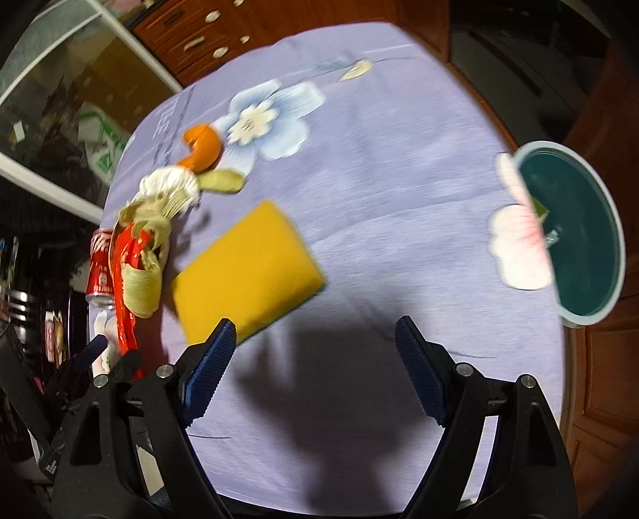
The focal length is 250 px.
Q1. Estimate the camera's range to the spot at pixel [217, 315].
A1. 15.5 centimetres

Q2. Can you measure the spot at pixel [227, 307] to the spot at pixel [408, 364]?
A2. 11.7 centimetres

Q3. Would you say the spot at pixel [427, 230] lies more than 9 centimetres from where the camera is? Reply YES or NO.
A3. YES

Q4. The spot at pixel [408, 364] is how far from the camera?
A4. 9.1 centimetres

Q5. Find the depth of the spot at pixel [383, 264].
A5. 16.2 centimetres

